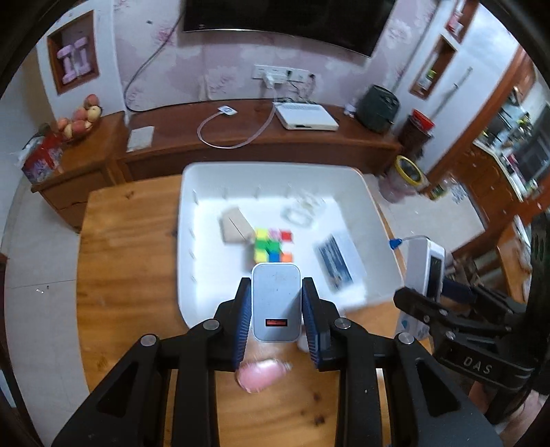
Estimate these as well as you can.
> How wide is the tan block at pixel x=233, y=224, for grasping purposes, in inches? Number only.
1.7
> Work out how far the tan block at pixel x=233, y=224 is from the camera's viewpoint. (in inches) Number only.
13.0
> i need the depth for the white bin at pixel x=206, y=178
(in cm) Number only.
32.3
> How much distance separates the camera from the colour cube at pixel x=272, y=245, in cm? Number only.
29.3
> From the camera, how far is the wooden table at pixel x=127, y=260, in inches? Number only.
11.2
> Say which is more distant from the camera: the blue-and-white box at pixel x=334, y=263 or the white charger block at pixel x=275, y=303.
blue-and-white box
